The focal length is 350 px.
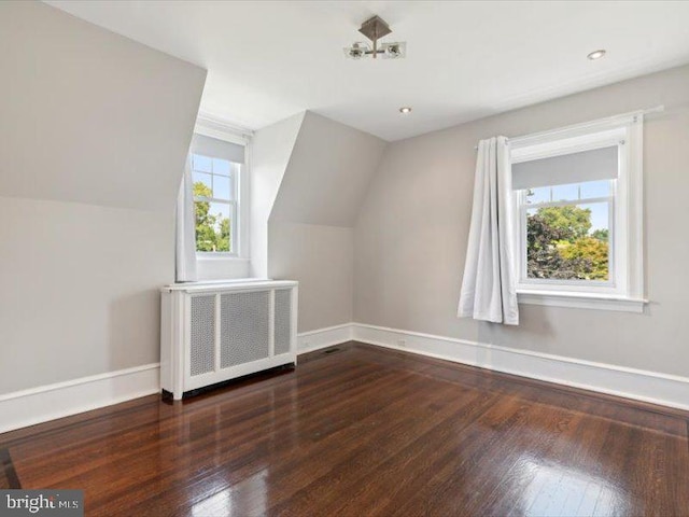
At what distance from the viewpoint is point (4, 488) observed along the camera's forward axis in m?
1.69

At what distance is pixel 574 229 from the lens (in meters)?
3.26

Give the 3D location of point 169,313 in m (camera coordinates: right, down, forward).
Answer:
(-1.42, 0.45, 2.86)

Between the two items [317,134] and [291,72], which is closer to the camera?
[291,72]

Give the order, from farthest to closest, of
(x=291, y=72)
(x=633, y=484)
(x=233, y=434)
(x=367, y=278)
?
(x=367, y=278) > (x=291, y=72) > (x=233, y=434) > (x=633, y=484)

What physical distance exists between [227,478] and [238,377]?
1.48 metres

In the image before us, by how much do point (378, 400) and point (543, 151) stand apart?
2.75 meters

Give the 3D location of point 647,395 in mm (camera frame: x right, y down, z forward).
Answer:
(2340, 1060, 2717)

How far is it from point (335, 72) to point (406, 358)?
2923mm

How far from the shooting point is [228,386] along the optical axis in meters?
3.09

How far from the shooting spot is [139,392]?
2.87 meters

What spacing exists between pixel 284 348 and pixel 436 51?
288cm

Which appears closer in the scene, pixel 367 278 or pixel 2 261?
pixel 2 261

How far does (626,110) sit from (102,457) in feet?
14.3

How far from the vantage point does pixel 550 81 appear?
2.85 m

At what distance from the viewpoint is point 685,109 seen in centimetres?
259

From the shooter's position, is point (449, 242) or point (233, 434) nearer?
point (233, 434)

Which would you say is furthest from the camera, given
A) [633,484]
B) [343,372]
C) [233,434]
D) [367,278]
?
[367,278]

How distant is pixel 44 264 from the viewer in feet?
7.97

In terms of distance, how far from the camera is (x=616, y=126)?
111 inches

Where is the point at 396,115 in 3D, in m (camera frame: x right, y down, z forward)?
(0.53, -1.44, 3.55)

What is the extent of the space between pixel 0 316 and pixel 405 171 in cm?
383

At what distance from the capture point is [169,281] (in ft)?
10.1
